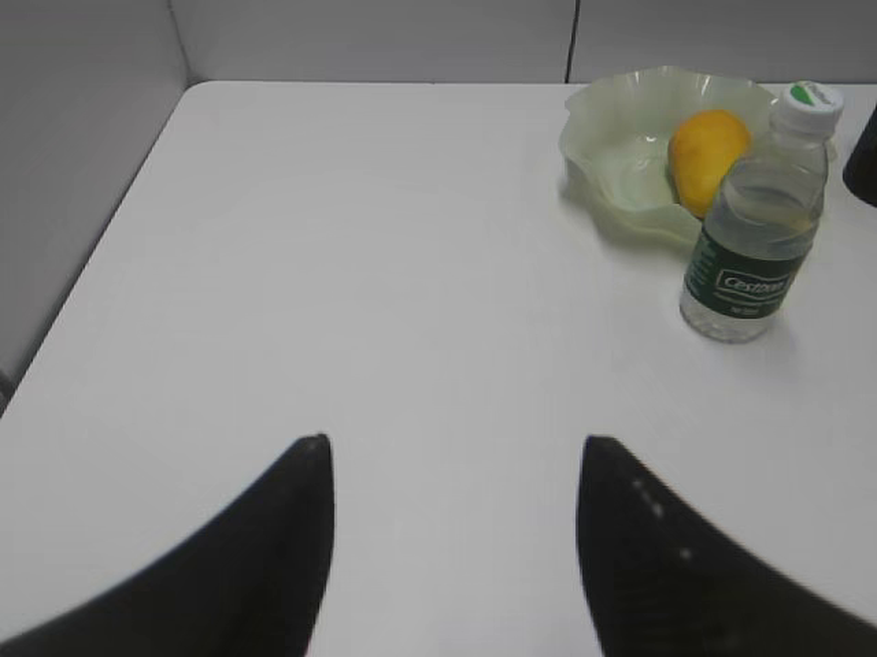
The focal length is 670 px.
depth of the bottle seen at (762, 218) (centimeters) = 39.3
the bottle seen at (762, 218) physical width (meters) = 0.060
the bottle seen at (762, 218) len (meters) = 0.170
